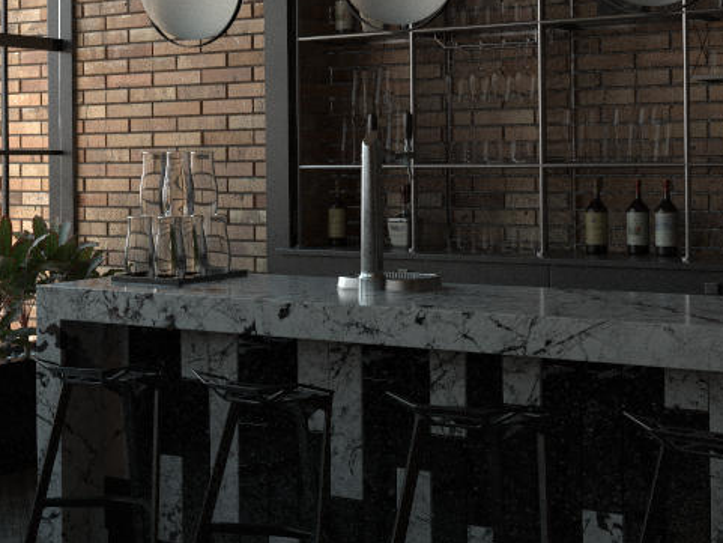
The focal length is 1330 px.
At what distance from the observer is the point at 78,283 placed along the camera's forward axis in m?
4.21

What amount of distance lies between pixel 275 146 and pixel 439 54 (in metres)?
0.83

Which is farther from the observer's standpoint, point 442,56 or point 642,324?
point 442,56

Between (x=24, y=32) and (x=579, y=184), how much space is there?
8.84 feet

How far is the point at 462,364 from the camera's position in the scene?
3689 millimetres

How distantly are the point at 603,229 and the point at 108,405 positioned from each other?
7.25 ft

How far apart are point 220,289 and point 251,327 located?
0.30m

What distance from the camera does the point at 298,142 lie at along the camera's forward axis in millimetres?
5931

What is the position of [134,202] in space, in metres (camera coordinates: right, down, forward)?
(-1.09, -0.33, 6.35)

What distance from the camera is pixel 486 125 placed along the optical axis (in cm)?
592

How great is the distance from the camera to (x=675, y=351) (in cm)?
321

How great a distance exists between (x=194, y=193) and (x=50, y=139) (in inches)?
94.8

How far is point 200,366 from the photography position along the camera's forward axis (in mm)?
4105

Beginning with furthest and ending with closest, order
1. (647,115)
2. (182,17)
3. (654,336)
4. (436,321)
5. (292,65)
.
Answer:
(292,65) → (647,115) → (182,17) → (436,321) → (654,336)

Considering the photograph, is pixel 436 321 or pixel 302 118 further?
pixel 302 118

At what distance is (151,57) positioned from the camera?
20.5 feet

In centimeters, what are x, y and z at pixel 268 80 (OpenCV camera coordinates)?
(-41, -85, 593)

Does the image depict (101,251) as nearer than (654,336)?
No

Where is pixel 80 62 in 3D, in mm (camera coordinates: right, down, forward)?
(-1390, -1033, 6467)

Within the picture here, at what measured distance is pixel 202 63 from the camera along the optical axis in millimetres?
6104

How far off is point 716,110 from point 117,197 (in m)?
2.76

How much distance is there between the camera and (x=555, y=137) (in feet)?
18.9

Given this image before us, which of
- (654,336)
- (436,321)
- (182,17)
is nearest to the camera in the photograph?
(654,336)
